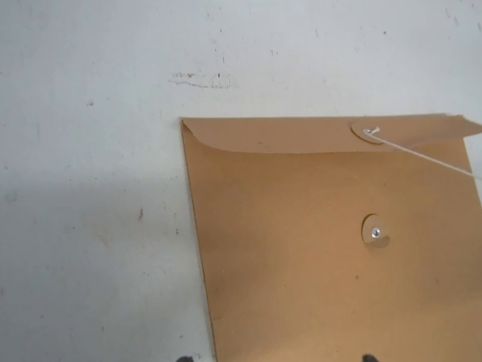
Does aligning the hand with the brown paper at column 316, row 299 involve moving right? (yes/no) yes
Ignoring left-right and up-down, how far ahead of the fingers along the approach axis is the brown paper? 2.6 in
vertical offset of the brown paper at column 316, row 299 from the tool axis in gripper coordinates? 1.6 in down
